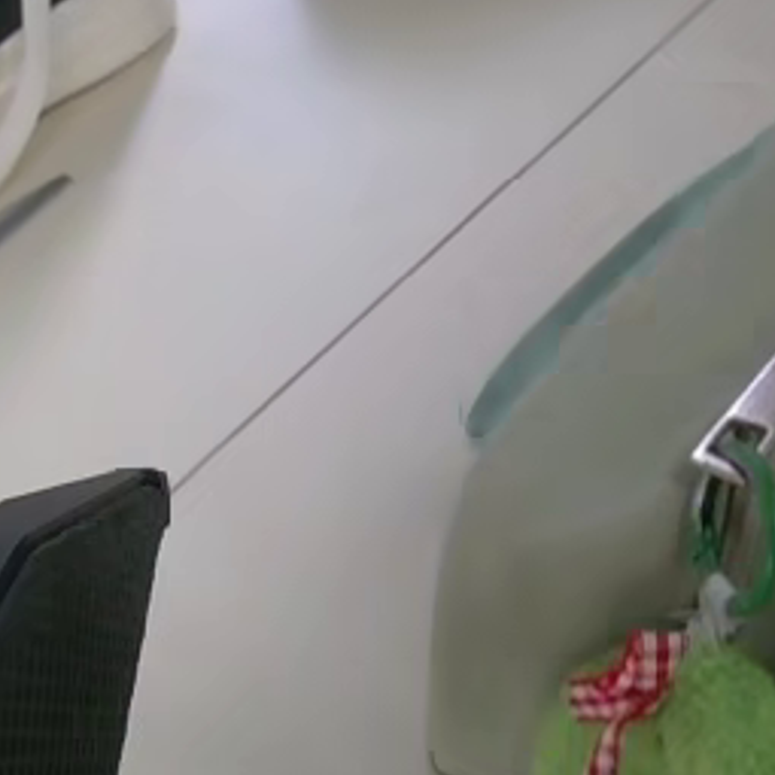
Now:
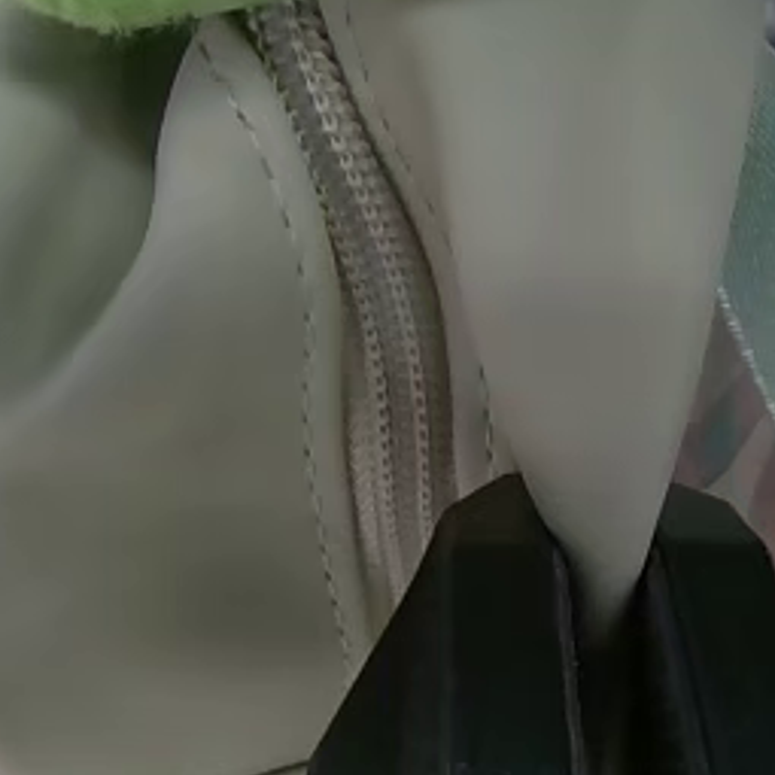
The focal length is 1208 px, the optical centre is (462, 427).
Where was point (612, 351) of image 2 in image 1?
out of view
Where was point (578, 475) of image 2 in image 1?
out of view
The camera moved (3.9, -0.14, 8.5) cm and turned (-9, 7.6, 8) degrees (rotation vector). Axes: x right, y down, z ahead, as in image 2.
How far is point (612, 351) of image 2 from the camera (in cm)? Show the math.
Same point in image 1: out of view, so can't triangulate
Depth ≈ 7.7 cm
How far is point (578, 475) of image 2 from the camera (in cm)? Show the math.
Same point in image 1: out of view, so can't triangulate
Depth ≈ 7.8 cm
